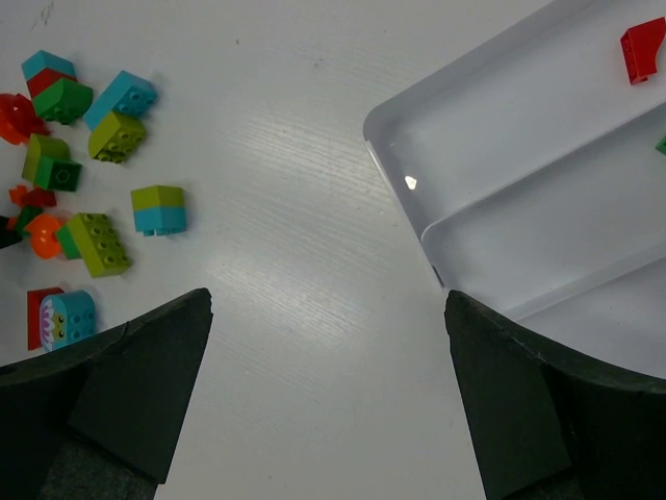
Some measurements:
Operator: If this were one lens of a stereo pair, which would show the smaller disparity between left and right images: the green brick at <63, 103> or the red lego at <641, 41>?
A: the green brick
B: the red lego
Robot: A: the green brick
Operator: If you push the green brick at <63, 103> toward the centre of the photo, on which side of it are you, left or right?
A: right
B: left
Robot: B: left
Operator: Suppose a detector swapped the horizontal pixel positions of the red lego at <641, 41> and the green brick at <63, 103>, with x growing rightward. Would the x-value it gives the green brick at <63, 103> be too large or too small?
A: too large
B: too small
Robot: A: too large
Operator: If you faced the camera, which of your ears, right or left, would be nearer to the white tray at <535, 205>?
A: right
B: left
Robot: B: left
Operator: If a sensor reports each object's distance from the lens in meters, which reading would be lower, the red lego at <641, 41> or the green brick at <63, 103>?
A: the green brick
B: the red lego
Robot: B: the red lego
